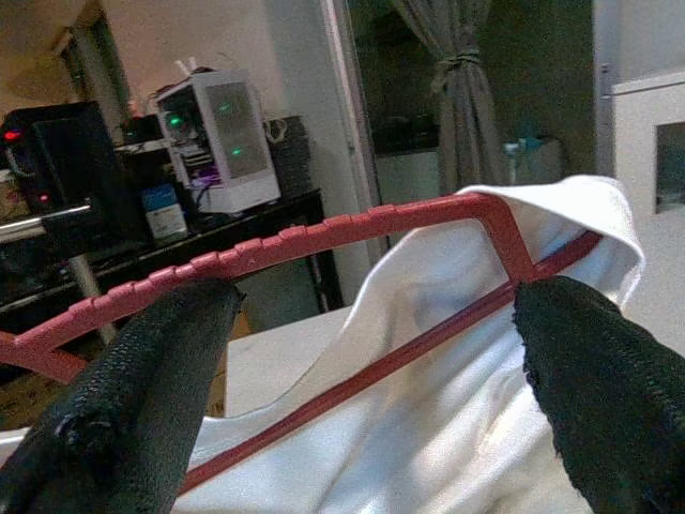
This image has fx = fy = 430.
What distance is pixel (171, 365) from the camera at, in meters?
approximately 0.071 meters
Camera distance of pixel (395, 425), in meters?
approximately 0.162 meters
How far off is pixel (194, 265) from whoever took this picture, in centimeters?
approximately 10.7 centimeters
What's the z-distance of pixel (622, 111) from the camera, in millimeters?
approximately 776 millimeters
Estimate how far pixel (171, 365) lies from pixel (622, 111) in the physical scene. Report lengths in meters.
approximately 0.927 meters
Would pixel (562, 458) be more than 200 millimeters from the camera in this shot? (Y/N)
N
